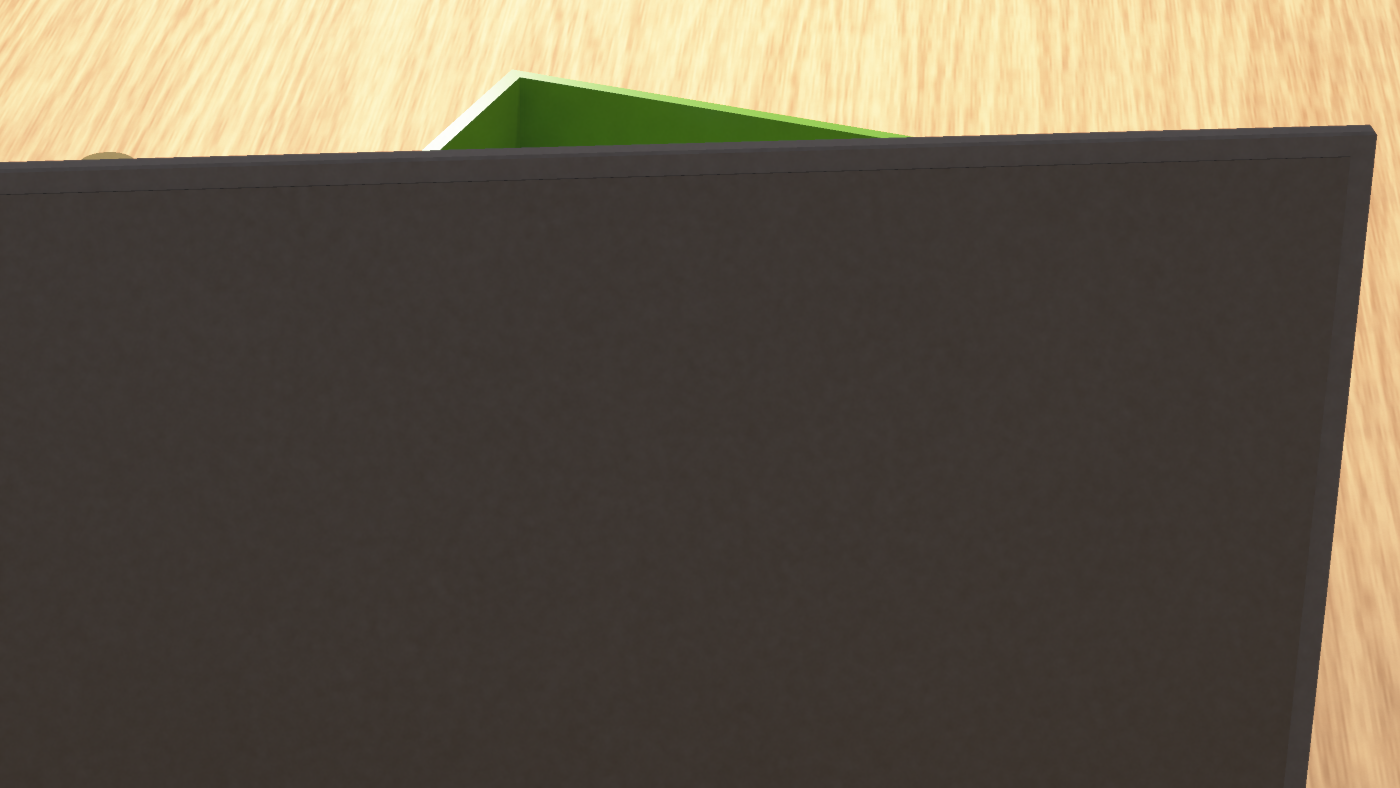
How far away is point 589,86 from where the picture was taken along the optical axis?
2.426 metres

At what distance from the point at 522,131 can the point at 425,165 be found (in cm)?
113.2

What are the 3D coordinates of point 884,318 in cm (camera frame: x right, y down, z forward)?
(6.6, -2.7, 137.3)

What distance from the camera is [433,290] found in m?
1.348

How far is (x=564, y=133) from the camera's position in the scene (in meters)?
2.443

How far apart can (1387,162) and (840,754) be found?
1.181m

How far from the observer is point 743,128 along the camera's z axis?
239.5 centimetres

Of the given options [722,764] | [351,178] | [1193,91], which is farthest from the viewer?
[1193,91]

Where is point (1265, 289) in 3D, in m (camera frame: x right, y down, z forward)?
(0.204, -0.038, 1.384)

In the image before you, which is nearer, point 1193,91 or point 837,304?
point 837,304

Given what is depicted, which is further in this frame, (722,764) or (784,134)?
(784,134)

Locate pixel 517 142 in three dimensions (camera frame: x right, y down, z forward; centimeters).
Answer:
(-11.7, -16.1, 245.4)

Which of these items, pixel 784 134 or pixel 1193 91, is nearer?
pixel 784 134

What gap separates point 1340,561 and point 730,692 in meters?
0.706

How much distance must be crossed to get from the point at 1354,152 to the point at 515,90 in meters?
1.132

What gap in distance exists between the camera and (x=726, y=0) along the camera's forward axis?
9.060 ft

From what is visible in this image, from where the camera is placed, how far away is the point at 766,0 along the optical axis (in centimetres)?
276.3

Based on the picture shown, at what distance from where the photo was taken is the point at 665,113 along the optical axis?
2.411 meters

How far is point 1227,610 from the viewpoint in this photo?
1446 mm

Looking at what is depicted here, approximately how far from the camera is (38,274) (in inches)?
52.30

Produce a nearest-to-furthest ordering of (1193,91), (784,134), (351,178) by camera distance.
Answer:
(351,178), (784,134), (1193,91)

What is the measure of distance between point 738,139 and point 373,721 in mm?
1023

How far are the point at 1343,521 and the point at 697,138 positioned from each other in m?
0.523
